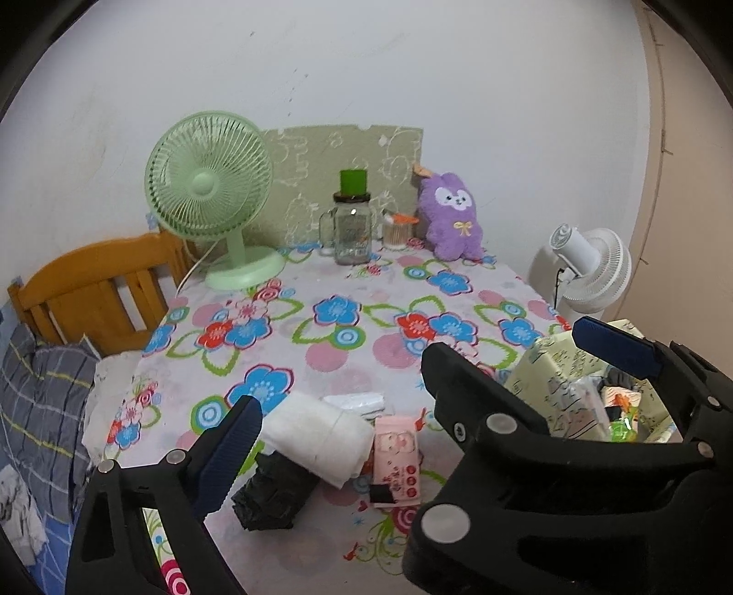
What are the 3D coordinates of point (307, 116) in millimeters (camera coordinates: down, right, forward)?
(-434, -132, 477)

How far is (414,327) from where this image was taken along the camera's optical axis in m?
0.396

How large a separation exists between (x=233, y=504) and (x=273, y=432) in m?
0.088

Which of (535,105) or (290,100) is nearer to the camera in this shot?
(290,100)

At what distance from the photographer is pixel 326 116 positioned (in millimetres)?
486

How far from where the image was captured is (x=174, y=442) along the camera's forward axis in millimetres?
230

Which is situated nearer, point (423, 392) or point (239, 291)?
point (423, 392)

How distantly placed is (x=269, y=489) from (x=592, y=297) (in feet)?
2.791

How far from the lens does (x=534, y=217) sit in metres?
0.726

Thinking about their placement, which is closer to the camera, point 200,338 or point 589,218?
point 200,338

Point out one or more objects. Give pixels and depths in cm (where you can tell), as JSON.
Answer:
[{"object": "purple plush rabbit", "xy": [451, 215], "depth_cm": 55.6}, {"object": "pink tissue pack", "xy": [396, 462], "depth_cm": 22.7}, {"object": "pale yellow fabric bin", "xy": [555, 389], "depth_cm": 19.0}, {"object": "glass jar", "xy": [352, 231]}, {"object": "table", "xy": [348, 321], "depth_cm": 40.9}, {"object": "green fan", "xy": [216, 202], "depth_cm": 35.0}]

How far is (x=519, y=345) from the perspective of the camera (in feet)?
1.197

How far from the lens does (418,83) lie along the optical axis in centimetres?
46.5

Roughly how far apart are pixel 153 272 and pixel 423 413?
71.5cm

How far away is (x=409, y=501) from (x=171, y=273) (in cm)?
68.5

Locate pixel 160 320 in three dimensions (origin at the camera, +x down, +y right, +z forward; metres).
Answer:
(0.000, -0.582, 0.629)

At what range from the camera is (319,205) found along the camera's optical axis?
0.606m

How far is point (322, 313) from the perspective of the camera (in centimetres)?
42.3
